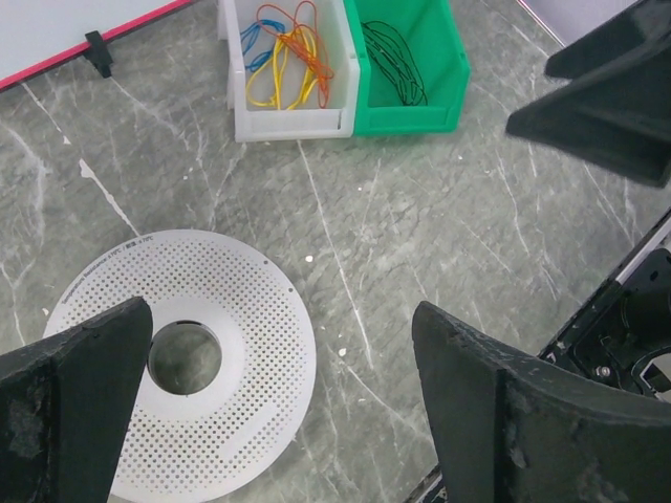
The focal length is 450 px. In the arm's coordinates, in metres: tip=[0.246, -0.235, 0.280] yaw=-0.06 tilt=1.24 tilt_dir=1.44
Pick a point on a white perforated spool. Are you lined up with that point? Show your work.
White perforated spool: pixel (206, 439)
Spot straight below the gripper: (233, 368)
Error right in the picture: about -0.017 m
Error up in the picture: about -0.050 m
Picture right, in the arm's axes = (cos(yaw), sin(yaw)) = (cos(-0.06), sin(-0.06)) = (0.998, -0.060)
Picture up, in the arm's axes = (-sin(yaw), cos(yaw)) = (0.060, 0.998)
Move = error right * picture right + error up * picture up = -0.017 * (0.998, -0.060) + (-0.050) * (0.060, 0.998) = (-0.020, -0.049) m
Target = tip + move = (0.246, -0.235) + (-0.020, -0.049) = (0.226, -0.284) m
Length of the move = sqrt((-0.020)^2 + (-0.049)^2) = 0.053 m
Lined up (within 0.02 m)? 0.053 >= 0.02, so no
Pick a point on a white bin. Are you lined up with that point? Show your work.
White bin: pixel (304, 123)
Spot straight below the gripper: (233, 368)
Error right in the picture: about 0.058 m
Error up in the picture: about 0.240 m
Picture right, in the arm's axes = (cos(yaw), sin(yaw)) = (cos(-0.06), sin(-0.06)) = (0.998, -0.060)
Picture up, in the arm's axes = (-sin(yaw), cos(yaw)) = (0.060, 0.998)
Move = error right * picture right + error up * picture up = 0.058 * (0.998, -0.060) + 0.240 * (0.060, 0.998) = (0.072, 0.236) m
Target = tip + move = (0.246, -0.235) + (0.072, 0.236) = (0.318, 0.001) m
Length of the move = sqrt(0.072^2 + 0.236^2) = 0.247 m
Lined up (within 0.02 m)? 0.247 >= 0.02, so no
